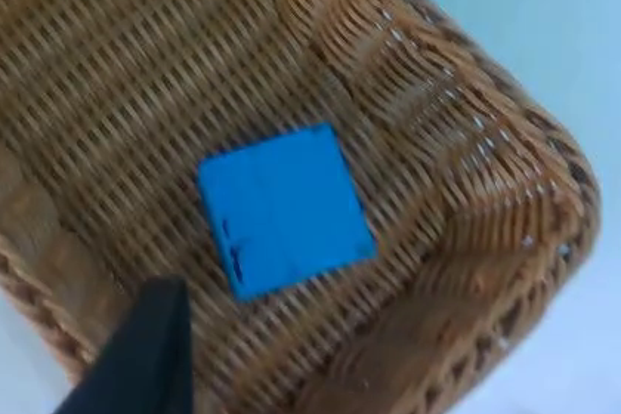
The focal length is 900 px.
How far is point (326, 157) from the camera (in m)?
0.32
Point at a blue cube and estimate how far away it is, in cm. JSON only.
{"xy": [284, 209], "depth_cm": 31.2}
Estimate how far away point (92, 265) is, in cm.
35.4
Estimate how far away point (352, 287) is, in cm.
36.3
